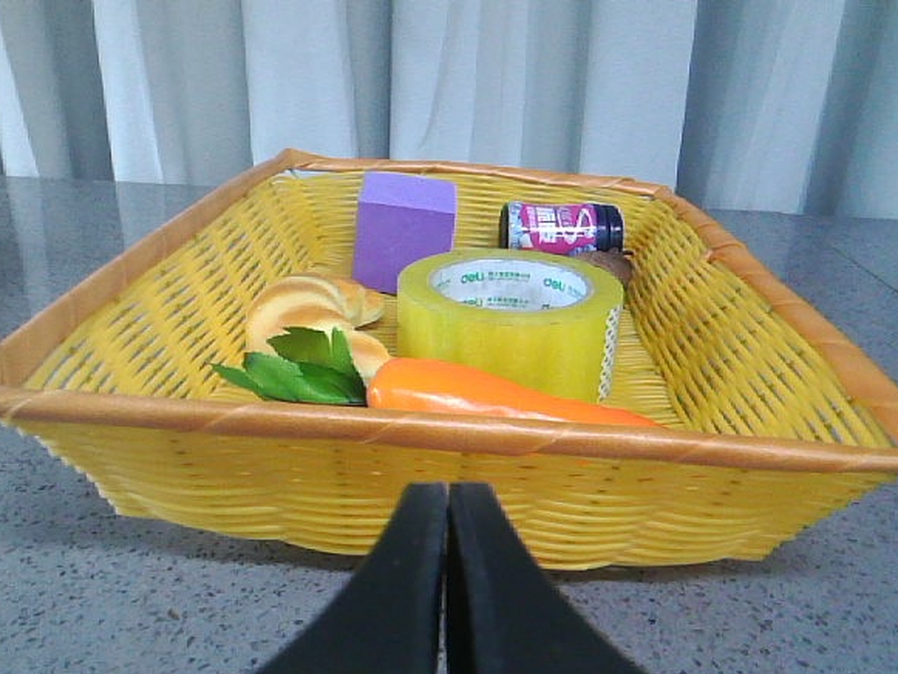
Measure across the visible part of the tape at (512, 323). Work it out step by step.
True span: about 10.2 cm
Edge pixels: (397, 305), (617, 335)
Span in pixels = sqrt((617 - 397)^2 + (335 - 305)^2) = 222 px
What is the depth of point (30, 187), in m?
0.678
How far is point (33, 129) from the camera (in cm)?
70.5
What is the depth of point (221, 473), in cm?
22.9
